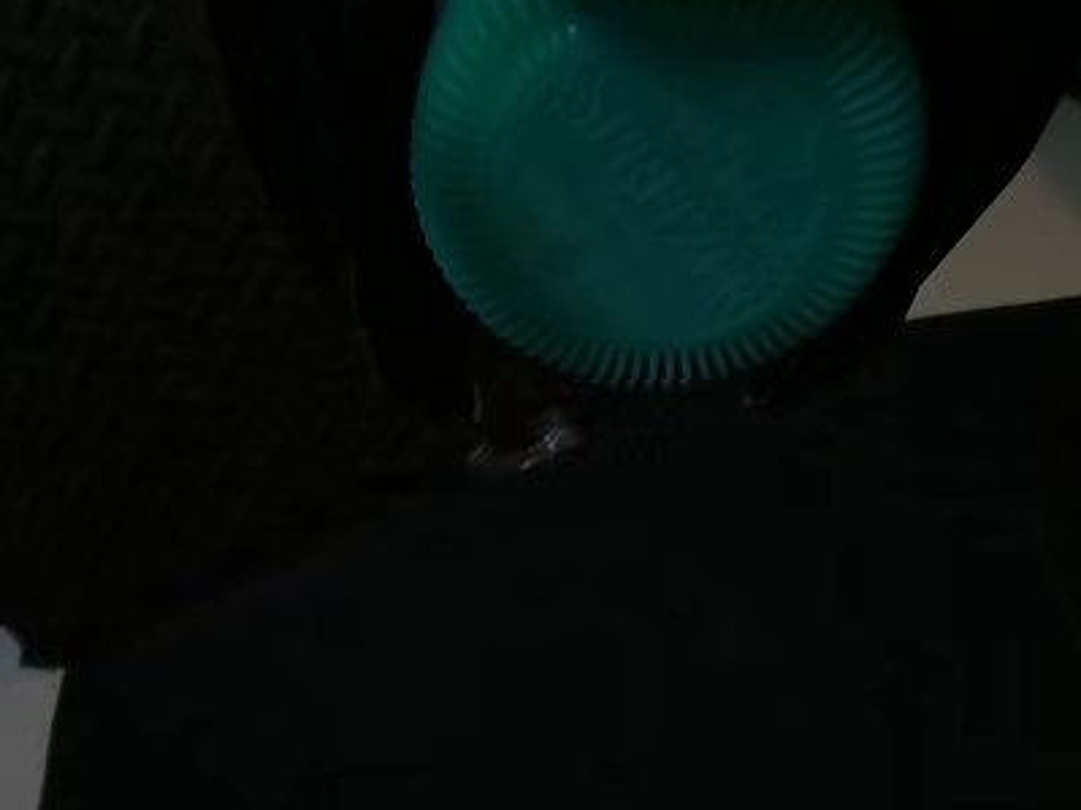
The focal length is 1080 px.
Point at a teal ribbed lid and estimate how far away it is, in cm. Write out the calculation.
Position in the image: (665, 163)
Edges: (415, 123), (922, 123)
Size in the image = 922 - 415 = 507 px
True size ≈ 3.2 cm
Distance = focal length × true size / size in the image = 1080 × 3.2 / 507 = 6.8 cm
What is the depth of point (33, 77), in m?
0.497
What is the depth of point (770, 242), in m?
0.072
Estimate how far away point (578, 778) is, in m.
0.604
